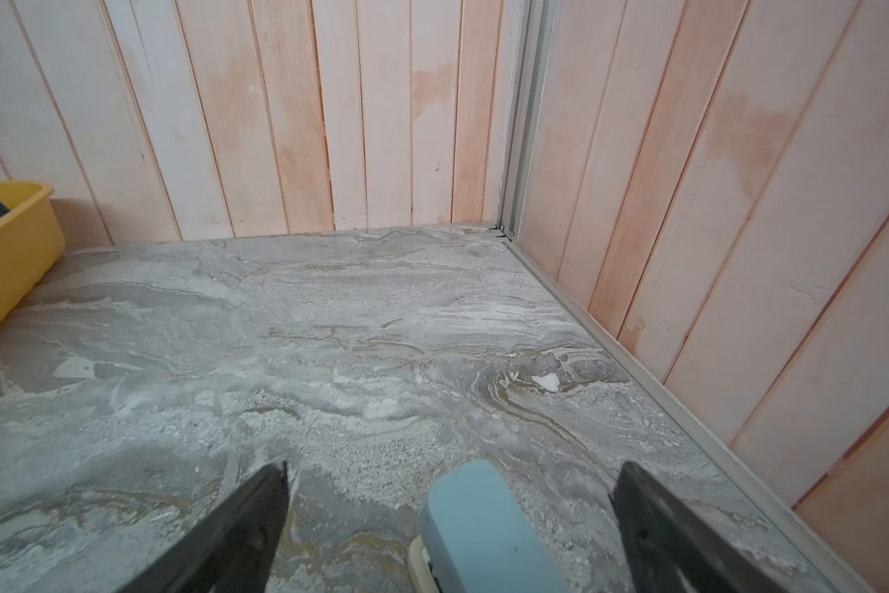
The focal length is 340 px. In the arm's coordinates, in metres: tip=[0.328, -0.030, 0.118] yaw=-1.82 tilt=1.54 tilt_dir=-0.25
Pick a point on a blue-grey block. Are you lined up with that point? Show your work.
Blue-grey block: at (490, 560)
Where the gripper would land if it went straight down: (450, 580)
Error right in the picture ≈ 0.014 m
Error up in the picture ≈ 0.006 m
Picture right, in the arm's axes = (cos(yaw), sin(yaw)) = (cos(-1.82), sin(-1.82)) = (-0.247, -0.969)
Picture up, in the arm's axes = (-sin(yaw), cos(yaw)) = (0.969, -0.247)
Move = error right × picture right + error up × picture up = 0.014 × (-0.247, -0.969) + 0.006 × (0.969, -0.247) = (0.002, -0.015) m
Goal = tip + move = (0.328, -0.030) + (0.002, -0.015) = (0.330, -0.045) m
Length of the move = √(0.002² + (-0.015)²) = 0.015 m
Lined up (within 0.02 m)? 0.015 < 0.02, so yes
